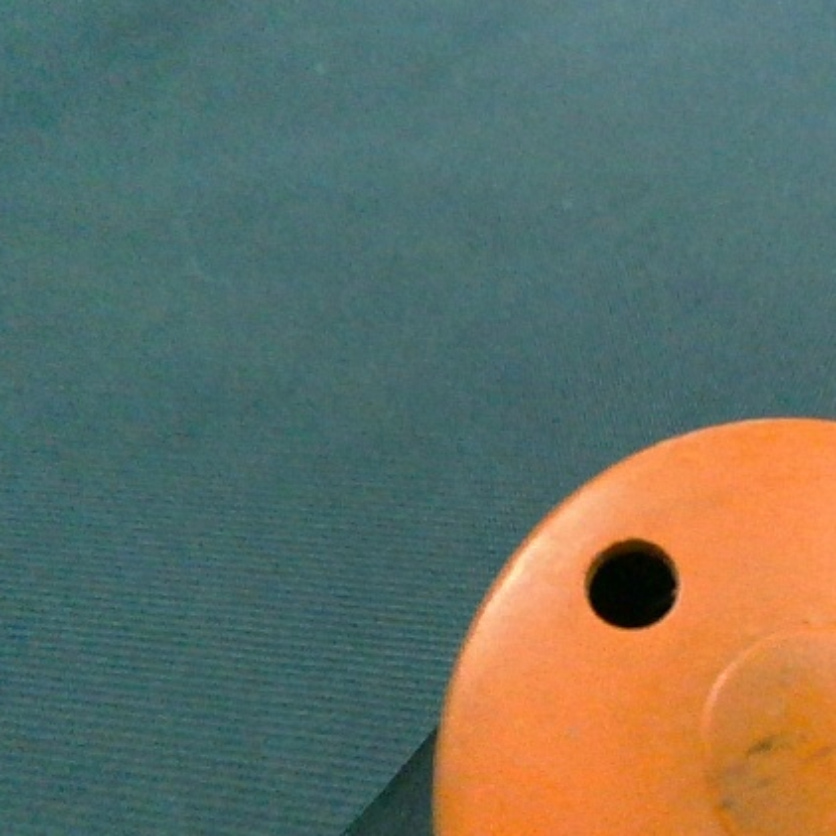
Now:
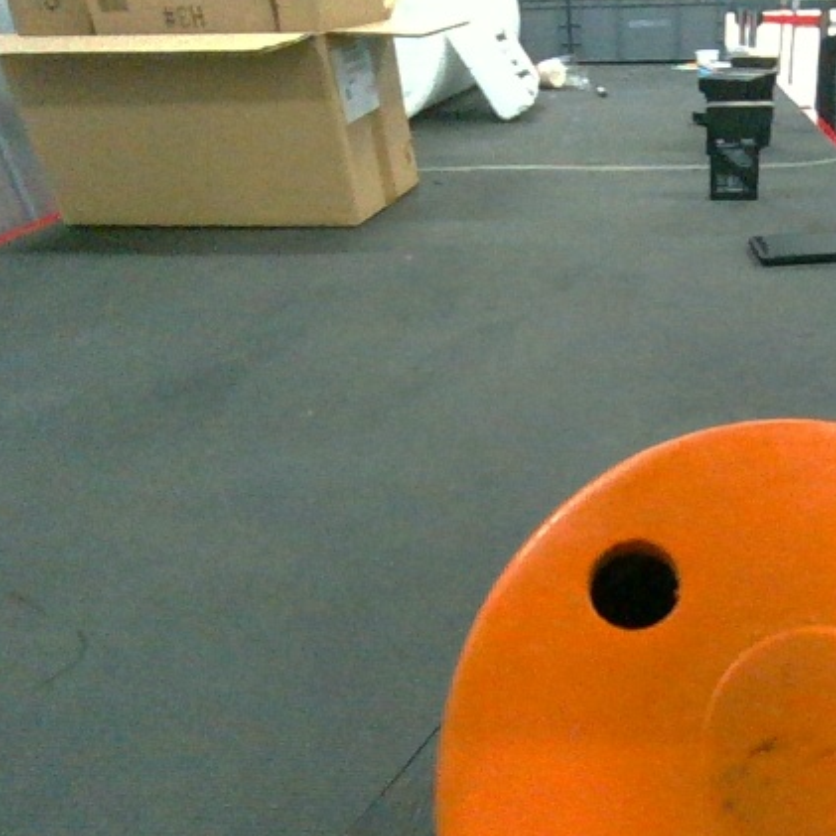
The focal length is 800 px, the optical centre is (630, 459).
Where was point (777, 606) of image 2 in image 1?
moved
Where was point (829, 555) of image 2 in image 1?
moved
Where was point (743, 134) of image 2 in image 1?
out of view
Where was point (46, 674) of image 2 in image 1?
out of view
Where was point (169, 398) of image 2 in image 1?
[131, 46]
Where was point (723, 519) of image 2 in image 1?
moved
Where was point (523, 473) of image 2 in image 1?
[718, 176]
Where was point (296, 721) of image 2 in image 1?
[331, 689]
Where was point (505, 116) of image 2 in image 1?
out of view
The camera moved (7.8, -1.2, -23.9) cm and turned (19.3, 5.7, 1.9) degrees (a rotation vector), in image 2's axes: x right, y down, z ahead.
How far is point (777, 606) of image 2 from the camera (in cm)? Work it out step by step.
Match in image 1: it moved, so can't triangulate
Depth by eye ~ 8.3 cm
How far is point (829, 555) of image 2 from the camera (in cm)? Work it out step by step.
Match in image 1: it moved, so can't triangulate
Depth by eye ~ 8.5 cm
